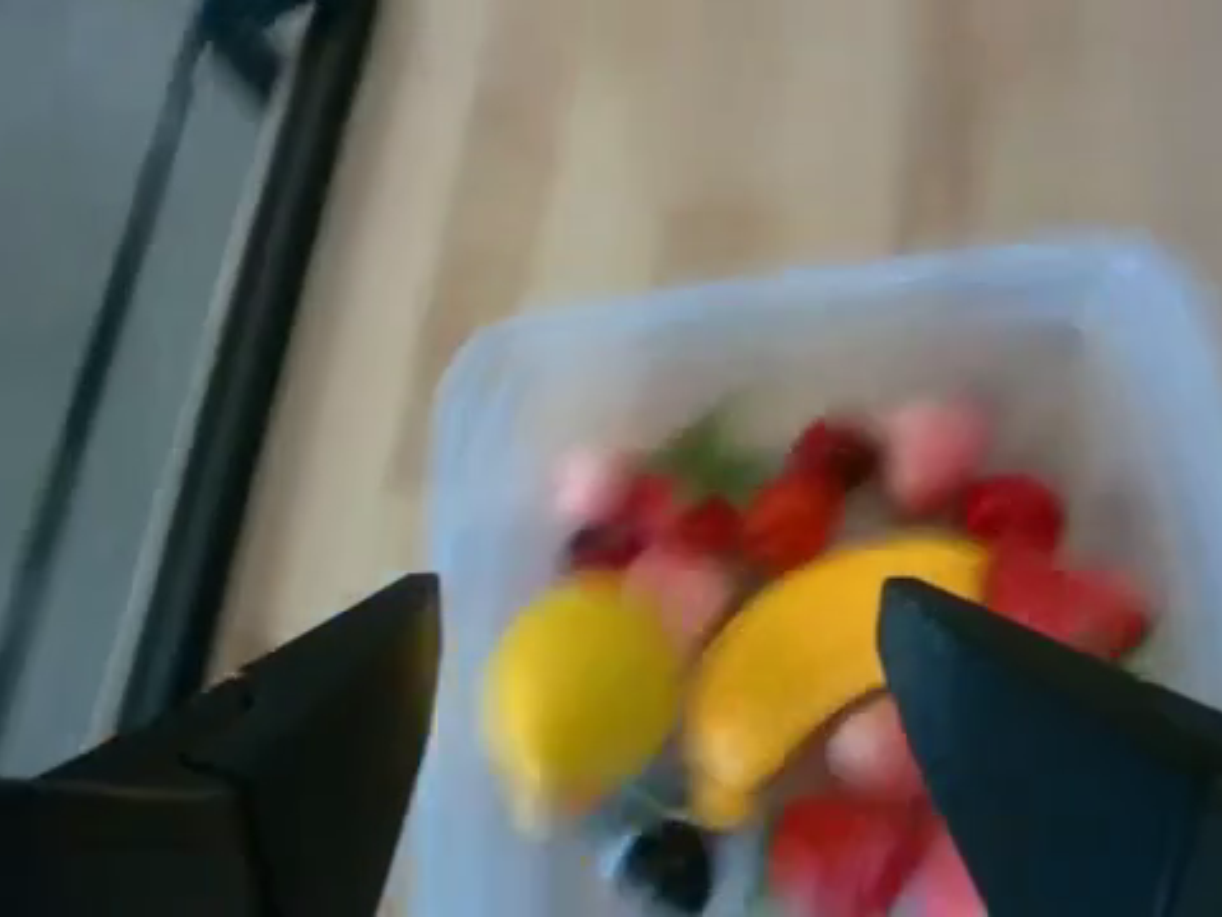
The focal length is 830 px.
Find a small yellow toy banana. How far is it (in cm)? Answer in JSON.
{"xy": [810, 666], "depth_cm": 20.1}
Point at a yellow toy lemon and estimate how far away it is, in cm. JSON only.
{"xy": [579, 694], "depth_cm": 19.6}
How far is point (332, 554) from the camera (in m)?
0.287
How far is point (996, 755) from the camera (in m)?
0.081
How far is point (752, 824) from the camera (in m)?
0.222
